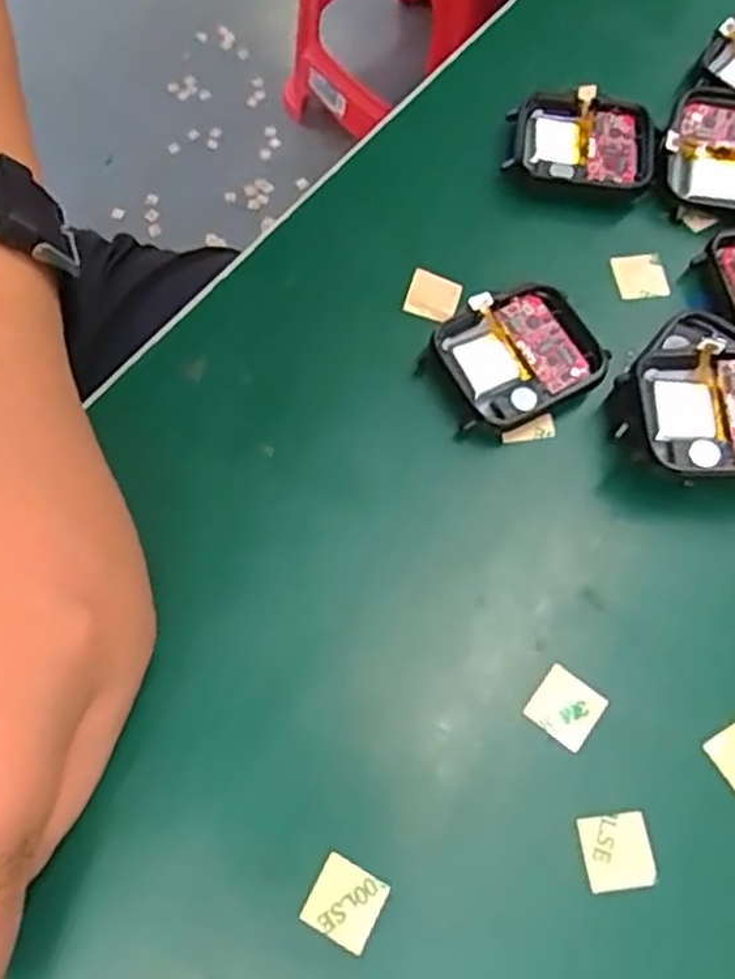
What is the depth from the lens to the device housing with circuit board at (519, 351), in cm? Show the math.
Opposite edges: (463, 424), (608, 359)
Actual size parallel to the image plane ≈ 4.6 cm
Size in the image = √((608 − 463)² + (424 − 359)²) = 159 px
Focal length ≈ 830 px
Distance from the camera = focal length × actual size ÷ size in the image = 830 × 4.6 ÷ 159 = 24.0 cm
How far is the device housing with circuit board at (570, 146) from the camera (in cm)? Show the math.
Opposite edges: (510, 144), (655, 143)
Actual size parallel to the image plane ≈ 4.7 cm
Size in the image = √((655 − 510)² + (144 − 143)²) = 145 px
Distance from the camera = focal length × actual size ÷ size in the image = 830 × 4.7 ÷ 145 = 26.9 cm
